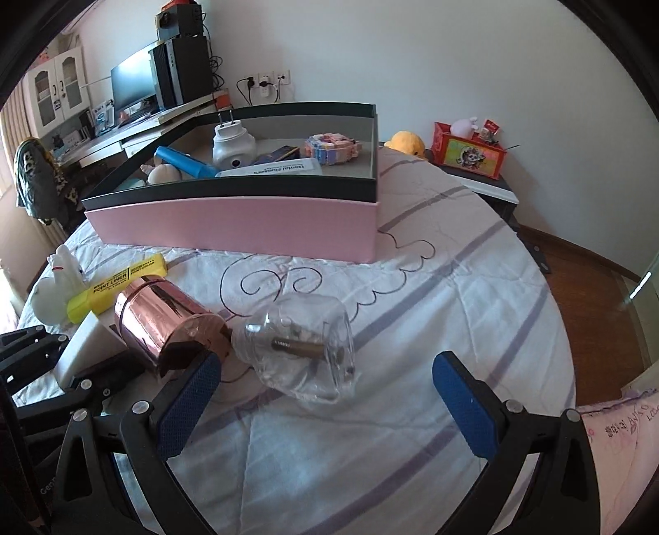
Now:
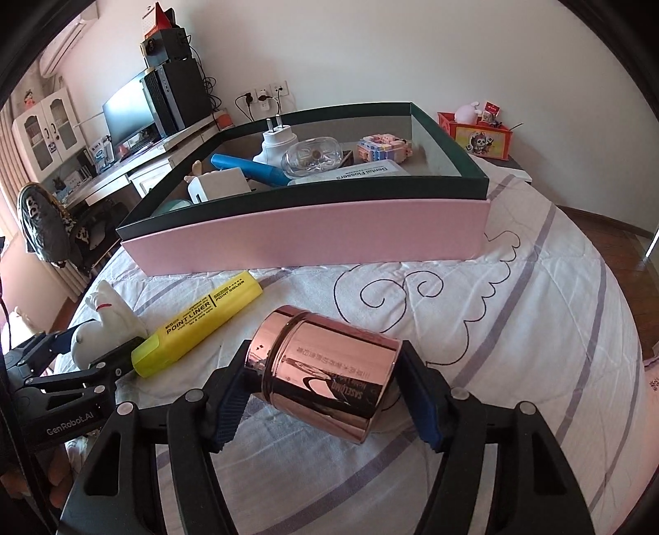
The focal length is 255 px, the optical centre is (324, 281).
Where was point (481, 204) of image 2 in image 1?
[369, 206]
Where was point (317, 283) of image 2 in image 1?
[214, 266]
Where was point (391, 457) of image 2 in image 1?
[219, 427]
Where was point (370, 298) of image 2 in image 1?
[247, 285]
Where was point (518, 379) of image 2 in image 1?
[367, 394]
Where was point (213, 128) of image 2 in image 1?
[211, 107]
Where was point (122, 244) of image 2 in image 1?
[86, 213]
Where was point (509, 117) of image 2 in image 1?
[507, 137]
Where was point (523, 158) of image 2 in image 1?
[514, 179]
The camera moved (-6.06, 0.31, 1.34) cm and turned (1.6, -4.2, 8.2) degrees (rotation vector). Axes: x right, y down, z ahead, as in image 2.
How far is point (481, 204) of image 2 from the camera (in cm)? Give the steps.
Match in image 1: (369, 206)
Lens distortion: too large to triangulate
Estimated depth ≈ 11.7 cm
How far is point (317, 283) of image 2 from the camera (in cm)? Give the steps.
Match in image 1: (214, 266)
Lens distortion: too large to triangulate
Estimated depth ≈ 15.8 cm
